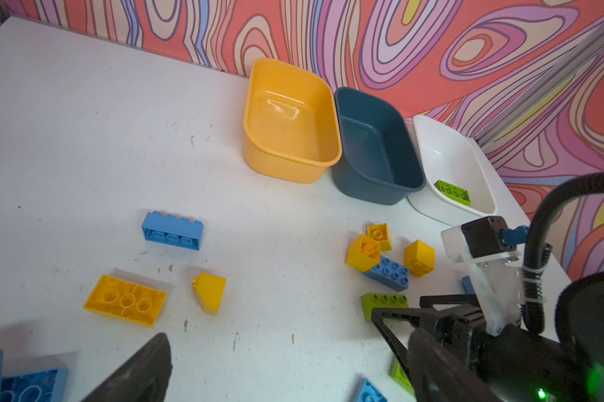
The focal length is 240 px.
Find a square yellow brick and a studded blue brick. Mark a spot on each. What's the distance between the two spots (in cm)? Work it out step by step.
Square yellow brick: at (418, 261), depth ≈ 37.8 cm
Studded blue brick: at (169, 230), depth ≈ 27.9 cm
Offset in the image plane ≈ 34.3 cm
Depth offset = 37.8 − 27.9 = 9.9 cm
Total distance = √(offset in the image plane² + depth offset²) = √(34.3² + 9.9²) = 35.7 cm
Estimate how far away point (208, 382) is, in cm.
24.5
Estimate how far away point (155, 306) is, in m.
0.247
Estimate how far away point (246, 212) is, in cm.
36.1
